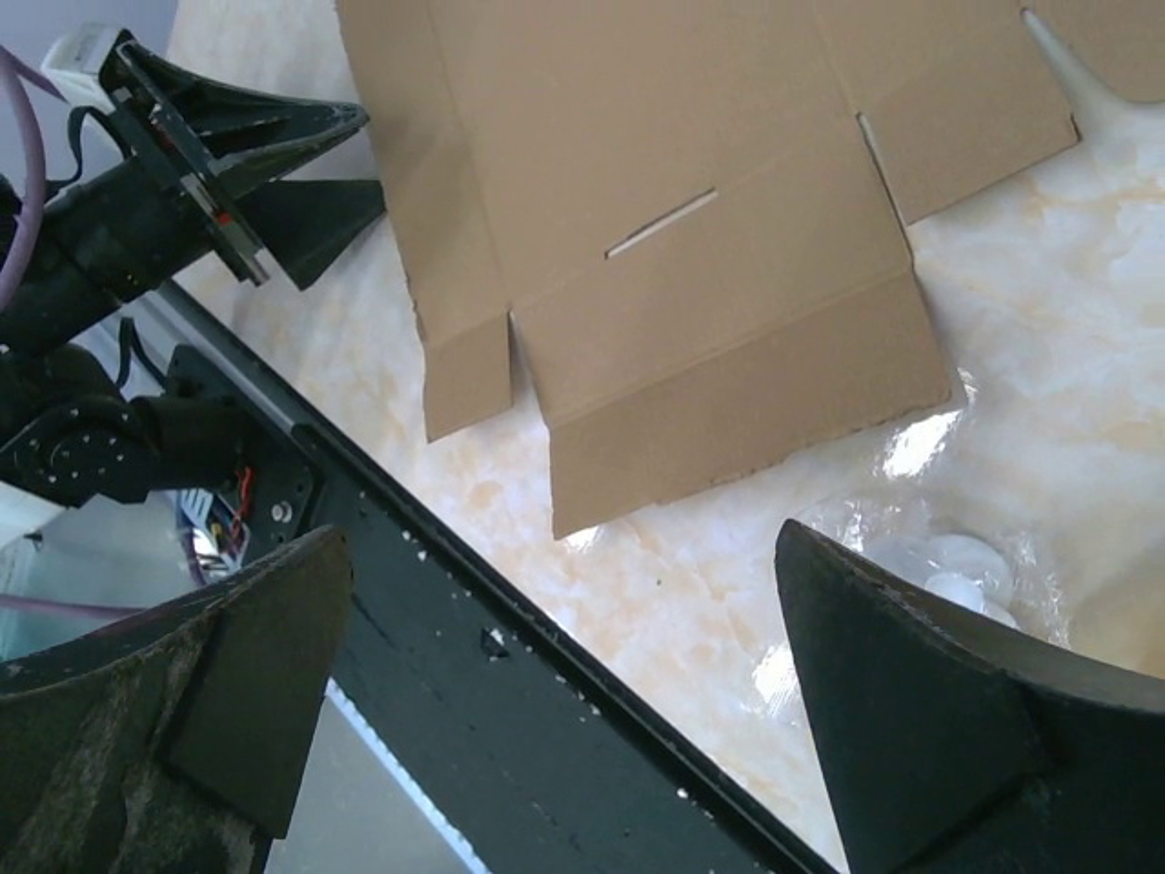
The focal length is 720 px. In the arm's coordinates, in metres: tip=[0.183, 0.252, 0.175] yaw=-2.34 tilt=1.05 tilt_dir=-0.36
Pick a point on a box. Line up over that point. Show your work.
Box: at (692, 237)
Spot straight below the gripper: (800, 513)
Gap right in the image ≈ -0.045 m
Gap up in the image ≈ 0.118 m
Image right, in the arm's axes = (cos(yaw), sin(yaw)) = (cos(-2.34), sin(-2.34)) = (-0.696, -0.718)
Image up, in the arm's axes = (-sin(yaw), cos(yaw)) = (0.718, -0.696)
Move = gap right × image right + gap up × image up = -0.045 × (-0.696, -0.718) + 0.118 × (0.718, -0.696) = (0.116, -0.050) m
Target = tip + move = (0.183, 0.252) + (0.116, -0.050) = (0.299, 0.202) m
Length of the move = √(0.116² + (-0.050)²) = 0.126 m
Already lined up (within 0.02 m)? 0.126 ≥ 0.02, so no
